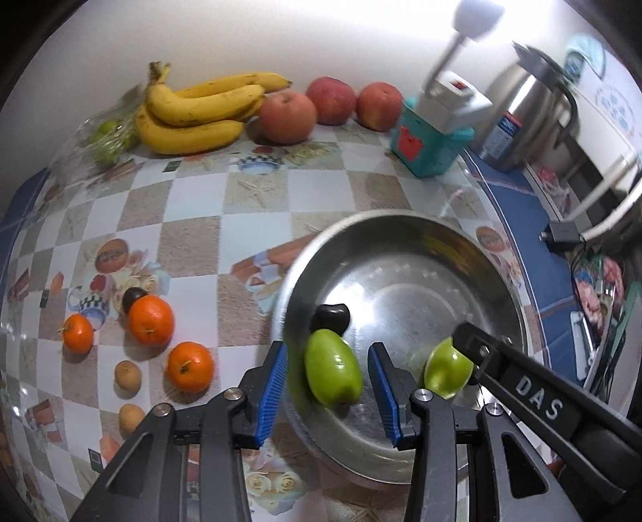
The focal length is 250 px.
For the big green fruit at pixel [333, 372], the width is 0.035 meters.
